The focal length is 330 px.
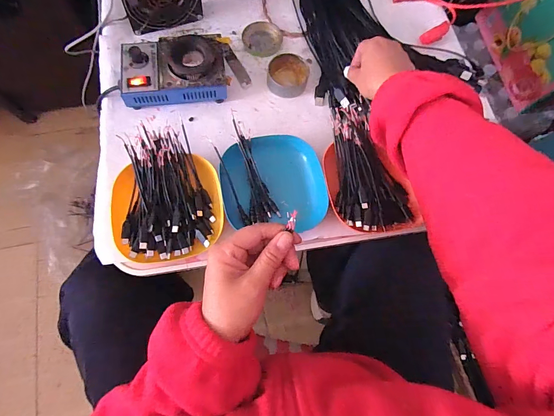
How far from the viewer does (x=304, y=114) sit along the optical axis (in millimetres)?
499

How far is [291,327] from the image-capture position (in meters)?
0.91

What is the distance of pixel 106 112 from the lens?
465 mm

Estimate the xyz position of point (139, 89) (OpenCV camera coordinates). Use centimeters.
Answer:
(-19.5, -16.8, 43.7)

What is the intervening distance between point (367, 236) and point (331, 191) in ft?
0.24

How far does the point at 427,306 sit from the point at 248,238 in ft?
1.08

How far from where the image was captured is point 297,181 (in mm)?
451

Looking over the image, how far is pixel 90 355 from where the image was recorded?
416mm

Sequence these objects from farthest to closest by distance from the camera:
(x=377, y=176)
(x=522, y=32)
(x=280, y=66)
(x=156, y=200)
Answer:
(x=522, y=32) → (x=280, y=66) → (x=377, y=176) → (x=156, y=200)

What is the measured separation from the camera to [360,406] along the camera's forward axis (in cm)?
26.3

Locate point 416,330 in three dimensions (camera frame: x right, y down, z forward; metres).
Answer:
(0.199, 0.174, 0.505)

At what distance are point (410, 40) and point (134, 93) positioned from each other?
0.46 m

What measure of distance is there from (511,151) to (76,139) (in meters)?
1.05

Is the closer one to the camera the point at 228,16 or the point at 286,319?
the point at 228,16

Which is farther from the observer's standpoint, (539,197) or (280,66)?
(280,66)

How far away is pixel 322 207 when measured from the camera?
0.44 metres

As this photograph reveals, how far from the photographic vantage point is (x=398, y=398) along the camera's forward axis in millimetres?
263

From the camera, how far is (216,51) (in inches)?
17.68

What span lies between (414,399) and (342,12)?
52.6 centimetres

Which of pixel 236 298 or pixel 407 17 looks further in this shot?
pixel 407 17

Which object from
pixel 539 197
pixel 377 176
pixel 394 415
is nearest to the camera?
pixel 394 415

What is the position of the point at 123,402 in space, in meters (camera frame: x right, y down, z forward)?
(-0.137, 0.170, 0.291)

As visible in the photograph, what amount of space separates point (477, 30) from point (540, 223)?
91.7 centimetres
